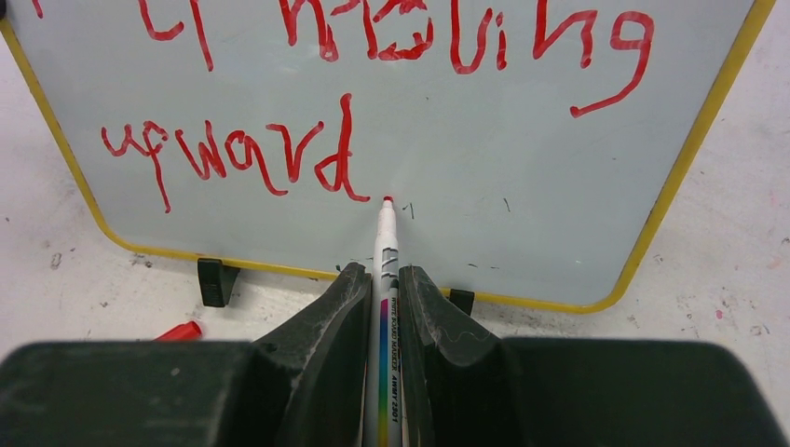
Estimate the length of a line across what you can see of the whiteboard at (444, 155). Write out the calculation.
True size: about 29.7 cm
Edge pixels: (64, 155), (692, 155)
Size in pixels = 692 - 64 = 628 px
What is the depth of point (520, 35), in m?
0.144
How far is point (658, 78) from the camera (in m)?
0.144
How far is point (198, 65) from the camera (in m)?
0.170
